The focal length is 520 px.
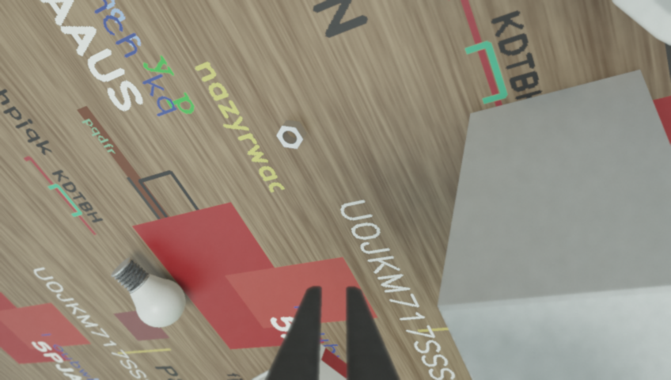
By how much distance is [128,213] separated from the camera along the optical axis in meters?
0.27

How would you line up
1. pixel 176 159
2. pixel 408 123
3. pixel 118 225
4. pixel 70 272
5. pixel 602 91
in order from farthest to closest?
1. pixel 70 272
2. pixel 118 225
3. pixel 176 159
4. pixel 408 123
5. pixel 602 91

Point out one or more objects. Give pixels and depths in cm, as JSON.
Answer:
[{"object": "box", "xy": [563, 238], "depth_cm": 11.5}, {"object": "bulb", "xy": [151, 294], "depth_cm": 27.7}, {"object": "nut", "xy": [287, 138], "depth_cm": 21.0}]

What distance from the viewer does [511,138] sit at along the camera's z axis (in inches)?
6.21

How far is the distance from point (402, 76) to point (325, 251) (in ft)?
0.32

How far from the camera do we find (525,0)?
157 mm

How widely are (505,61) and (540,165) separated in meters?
0.04

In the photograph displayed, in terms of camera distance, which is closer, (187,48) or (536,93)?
(536,93)

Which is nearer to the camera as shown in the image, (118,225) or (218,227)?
(218,227)

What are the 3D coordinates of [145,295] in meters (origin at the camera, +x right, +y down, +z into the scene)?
(-0.101, 0.056, 0.276)

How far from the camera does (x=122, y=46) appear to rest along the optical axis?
0.21m

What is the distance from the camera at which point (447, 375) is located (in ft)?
0.91

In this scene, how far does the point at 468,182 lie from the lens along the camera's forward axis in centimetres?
14.9

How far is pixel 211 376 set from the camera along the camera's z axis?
349mm

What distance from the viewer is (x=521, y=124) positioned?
6.38 inches

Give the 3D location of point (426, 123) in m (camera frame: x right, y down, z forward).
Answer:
(0.033, -0.024, 0.191)

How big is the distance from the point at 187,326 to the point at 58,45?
17.9 cm

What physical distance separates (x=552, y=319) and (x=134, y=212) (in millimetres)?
220
